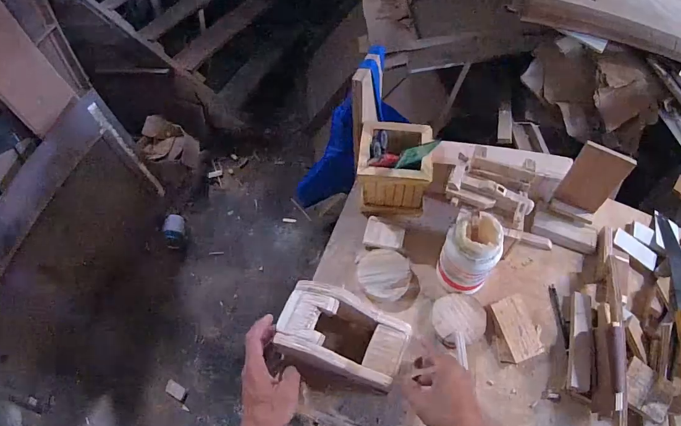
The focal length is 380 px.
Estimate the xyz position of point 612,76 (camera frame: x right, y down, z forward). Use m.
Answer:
(0.673, -0.368, 0.737)

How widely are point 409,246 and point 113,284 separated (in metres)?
1.44

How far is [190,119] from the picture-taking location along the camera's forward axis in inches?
69.76

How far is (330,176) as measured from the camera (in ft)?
2.72

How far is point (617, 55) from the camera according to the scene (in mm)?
706

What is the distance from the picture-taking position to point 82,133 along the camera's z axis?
1.30 metres

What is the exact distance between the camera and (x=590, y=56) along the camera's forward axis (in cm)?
74.0

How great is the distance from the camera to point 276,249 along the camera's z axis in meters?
1.66

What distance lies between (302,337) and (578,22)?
0.91 m

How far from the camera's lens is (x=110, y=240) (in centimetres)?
146.5

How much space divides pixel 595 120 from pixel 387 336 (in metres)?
0.80

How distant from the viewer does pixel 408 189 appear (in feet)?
1.90

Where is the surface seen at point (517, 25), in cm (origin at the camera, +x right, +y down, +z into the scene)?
(43.1, -49.0, 80.7)

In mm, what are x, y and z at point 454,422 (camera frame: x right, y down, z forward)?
(122, 230, 359)

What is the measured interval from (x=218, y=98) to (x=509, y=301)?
180.2cm

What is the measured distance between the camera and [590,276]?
1.816ft

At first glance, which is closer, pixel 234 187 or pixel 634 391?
pixel 634 391

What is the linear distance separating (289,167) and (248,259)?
1.827 ft

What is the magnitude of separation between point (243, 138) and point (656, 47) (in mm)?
1846
